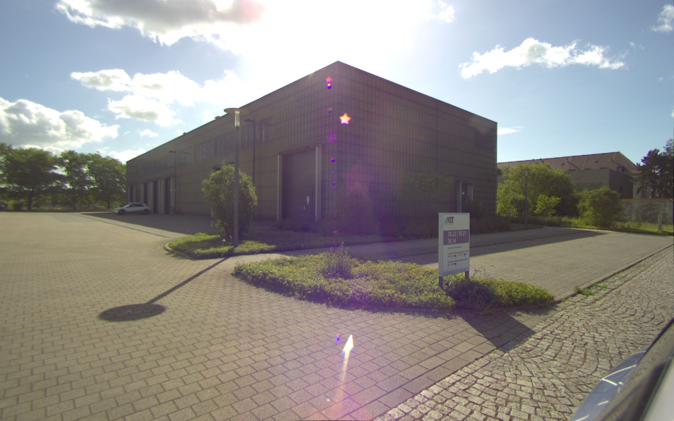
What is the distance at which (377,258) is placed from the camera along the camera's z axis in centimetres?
851

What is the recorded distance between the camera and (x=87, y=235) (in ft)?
48.9

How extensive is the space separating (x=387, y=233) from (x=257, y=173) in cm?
1767

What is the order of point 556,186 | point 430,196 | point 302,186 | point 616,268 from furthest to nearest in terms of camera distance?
point 556,186
point 302,186
point 430,196
point 616,268

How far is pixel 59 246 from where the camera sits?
11.1 m

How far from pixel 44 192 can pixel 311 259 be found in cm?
8345

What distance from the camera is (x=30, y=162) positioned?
2621 inches

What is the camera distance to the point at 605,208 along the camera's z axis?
2623 cm

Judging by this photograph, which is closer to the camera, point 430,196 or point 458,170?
point 430,196

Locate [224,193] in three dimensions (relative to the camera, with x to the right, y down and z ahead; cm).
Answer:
(-401, -46, 1293)

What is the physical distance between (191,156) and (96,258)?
36009 millimetres

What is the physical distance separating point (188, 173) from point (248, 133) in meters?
16.0

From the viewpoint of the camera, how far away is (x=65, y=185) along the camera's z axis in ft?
239

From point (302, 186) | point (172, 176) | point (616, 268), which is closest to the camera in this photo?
point (616, 268)

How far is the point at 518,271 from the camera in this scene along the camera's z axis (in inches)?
317

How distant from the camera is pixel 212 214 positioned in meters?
13.8

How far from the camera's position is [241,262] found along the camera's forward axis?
8.53m

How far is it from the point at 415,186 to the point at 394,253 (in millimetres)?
9611

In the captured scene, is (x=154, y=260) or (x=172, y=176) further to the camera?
(x=172, y=176)

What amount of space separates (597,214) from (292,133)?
78.3 ft

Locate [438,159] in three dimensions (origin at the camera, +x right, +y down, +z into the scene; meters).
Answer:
(9.02, -3.88, 29.64)

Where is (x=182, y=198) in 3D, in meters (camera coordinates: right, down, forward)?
(-19.17, -1.00, 44.62)

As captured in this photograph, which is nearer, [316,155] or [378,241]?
[378,241]
